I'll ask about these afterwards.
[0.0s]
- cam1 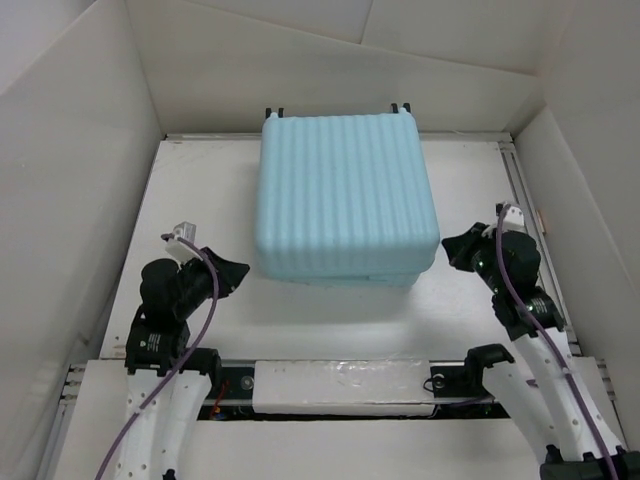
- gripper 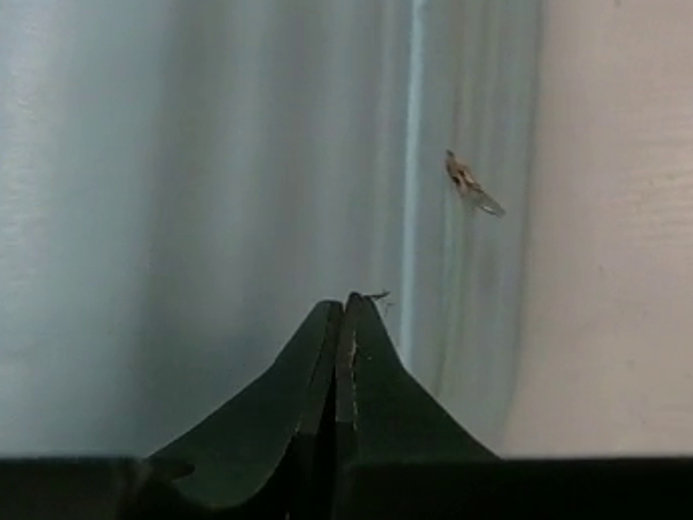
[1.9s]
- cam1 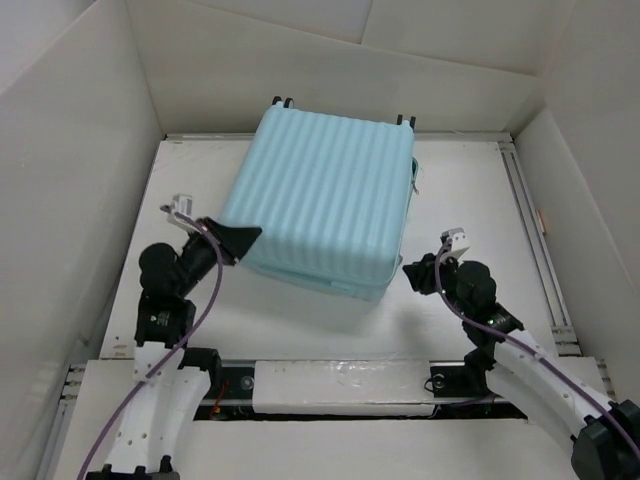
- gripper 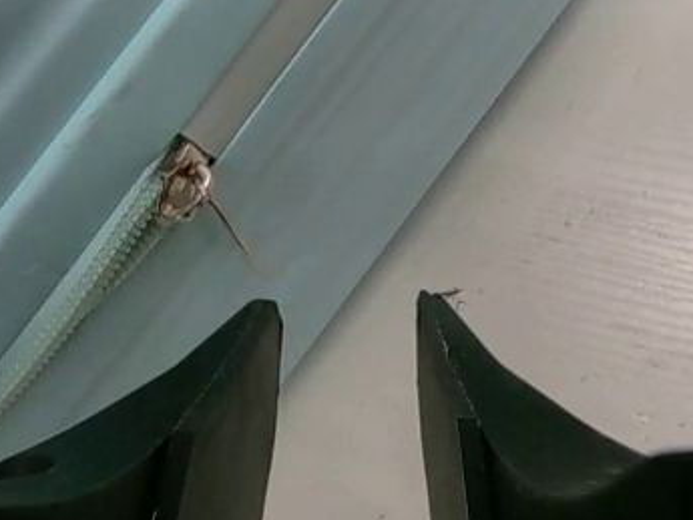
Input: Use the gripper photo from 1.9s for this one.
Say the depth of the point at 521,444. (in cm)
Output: 8.1
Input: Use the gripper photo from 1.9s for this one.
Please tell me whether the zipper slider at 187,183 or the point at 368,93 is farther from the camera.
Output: point at 368,93
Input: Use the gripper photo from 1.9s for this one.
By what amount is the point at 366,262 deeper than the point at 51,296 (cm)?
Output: 9.5
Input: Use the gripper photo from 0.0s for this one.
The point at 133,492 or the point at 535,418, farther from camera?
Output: point at 535,418
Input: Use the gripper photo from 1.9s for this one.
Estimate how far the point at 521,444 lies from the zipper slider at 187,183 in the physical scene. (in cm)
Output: 8.7
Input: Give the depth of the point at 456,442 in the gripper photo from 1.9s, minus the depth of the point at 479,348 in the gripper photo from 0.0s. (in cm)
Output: -22.9
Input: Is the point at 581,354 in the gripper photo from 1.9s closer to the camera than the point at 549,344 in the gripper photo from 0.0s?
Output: yep
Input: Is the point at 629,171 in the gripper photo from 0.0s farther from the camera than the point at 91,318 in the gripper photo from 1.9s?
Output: yep
